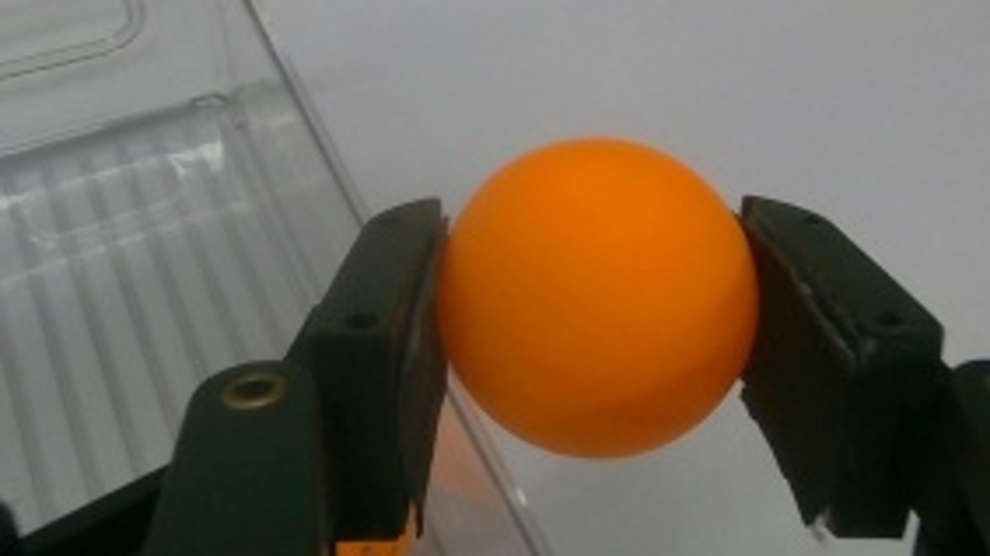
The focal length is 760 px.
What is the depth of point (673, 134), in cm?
26.8
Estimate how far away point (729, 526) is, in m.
0.198
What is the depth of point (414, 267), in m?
0.085
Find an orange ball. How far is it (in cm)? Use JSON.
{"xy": [596, 295], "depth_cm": 7.2}
